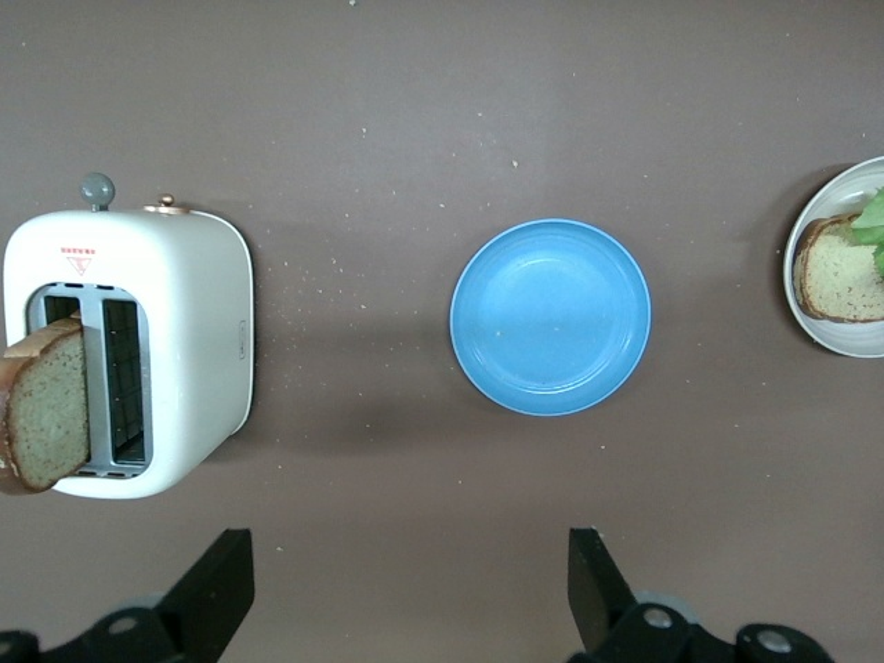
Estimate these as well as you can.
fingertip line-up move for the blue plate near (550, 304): right 11.5 centimetres, up 6.2 centimetres
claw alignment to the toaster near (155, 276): left 19.9 centimetres, up 8.6 centimetres
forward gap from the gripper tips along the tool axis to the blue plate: 38.6 centimetres
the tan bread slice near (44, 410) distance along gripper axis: 19.3 centimetres
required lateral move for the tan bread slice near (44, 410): left
